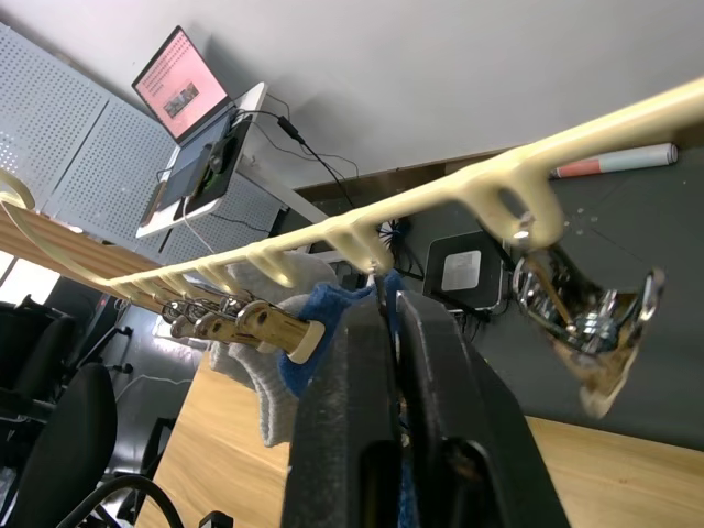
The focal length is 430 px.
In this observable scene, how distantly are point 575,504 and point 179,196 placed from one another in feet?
3.594

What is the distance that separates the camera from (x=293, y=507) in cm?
5.4

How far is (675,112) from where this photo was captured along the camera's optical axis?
0.064 metres

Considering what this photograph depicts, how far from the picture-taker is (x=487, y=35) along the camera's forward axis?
0.834 m

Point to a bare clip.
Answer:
[578, 319]

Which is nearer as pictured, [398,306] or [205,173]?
[398,306]

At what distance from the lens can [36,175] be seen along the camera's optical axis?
133.4 centimetres

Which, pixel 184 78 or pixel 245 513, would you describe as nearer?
pixel 245 513

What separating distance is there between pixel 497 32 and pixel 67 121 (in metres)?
1.311

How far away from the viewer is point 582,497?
24.3 cm

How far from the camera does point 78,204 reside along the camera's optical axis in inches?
55.58

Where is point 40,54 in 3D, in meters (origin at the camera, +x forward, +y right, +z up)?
(1.310, -0.958, 0.639)

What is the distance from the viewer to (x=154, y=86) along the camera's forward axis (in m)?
1.197

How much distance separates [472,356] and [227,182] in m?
0.943

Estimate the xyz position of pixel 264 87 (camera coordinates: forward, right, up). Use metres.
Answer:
(1.070, -0.218, 0.435)

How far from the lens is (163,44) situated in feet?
3.546

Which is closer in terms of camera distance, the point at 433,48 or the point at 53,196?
the point at 433,48

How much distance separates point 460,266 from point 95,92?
4.262 ft
